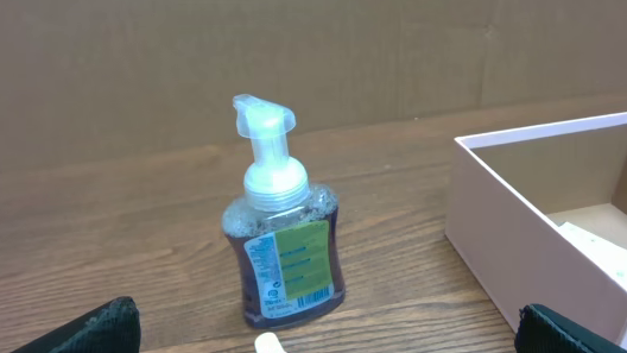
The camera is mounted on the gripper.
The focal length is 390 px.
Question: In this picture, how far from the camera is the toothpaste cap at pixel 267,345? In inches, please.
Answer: Maybe 10.4 inches.

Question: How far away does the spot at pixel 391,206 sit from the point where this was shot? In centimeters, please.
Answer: Roughly 42.5 centimeters.

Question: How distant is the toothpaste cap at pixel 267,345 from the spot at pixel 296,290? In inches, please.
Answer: About 1.6 inches, straight-line.

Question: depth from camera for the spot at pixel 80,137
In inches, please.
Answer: I'd say 23.1 inches.

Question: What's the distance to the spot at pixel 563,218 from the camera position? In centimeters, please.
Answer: 37.4 centimeters, roughly.

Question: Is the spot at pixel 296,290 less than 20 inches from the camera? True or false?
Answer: true

